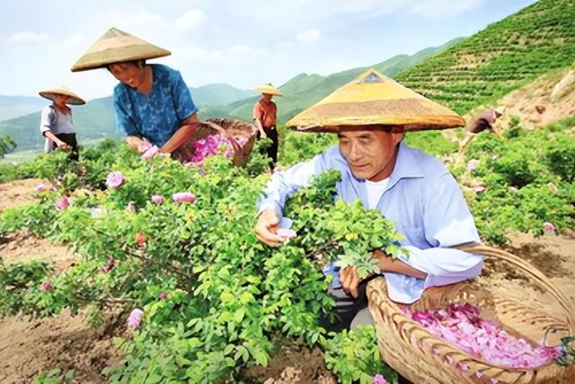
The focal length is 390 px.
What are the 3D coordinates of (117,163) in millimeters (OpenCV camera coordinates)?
(-1118, -186, 2584)

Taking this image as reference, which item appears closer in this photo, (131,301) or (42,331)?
(131,301)

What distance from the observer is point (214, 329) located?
148 cm

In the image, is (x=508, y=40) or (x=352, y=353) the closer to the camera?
(x=352, y=353)

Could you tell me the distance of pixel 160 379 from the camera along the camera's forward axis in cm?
125

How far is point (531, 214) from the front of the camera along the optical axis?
3.89m

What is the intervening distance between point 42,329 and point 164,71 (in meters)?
2.13

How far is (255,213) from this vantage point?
66.3 inches

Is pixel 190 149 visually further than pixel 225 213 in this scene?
Yes

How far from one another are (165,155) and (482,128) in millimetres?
9612

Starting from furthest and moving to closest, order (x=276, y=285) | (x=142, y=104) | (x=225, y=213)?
(x=142, y=104), (x=225, y=213), (x=276, y=285)

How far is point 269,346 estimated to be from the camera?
134 centimetres

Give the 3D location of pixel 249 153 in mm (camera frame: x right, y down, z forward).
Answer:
(-334, -334, 3445)

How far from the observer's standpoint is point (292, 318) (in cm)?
143

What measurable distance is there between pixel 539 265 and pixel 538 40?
4026cm

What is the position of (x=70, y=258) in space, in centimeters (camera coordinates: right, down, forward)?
(-229, 71, 415)

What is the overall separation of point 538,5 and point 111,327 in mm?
56004

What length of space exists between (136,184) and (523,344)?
1957 mm

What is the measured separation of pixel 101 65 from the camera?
2.60 metres

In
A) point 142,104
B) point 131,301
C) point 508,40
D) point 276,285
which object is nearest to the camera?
point 276,285

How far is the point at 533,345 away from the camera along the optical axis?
1.71m

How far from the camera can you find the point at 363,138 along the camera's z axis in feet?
5.52

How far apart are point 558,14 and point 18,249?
1905 inches
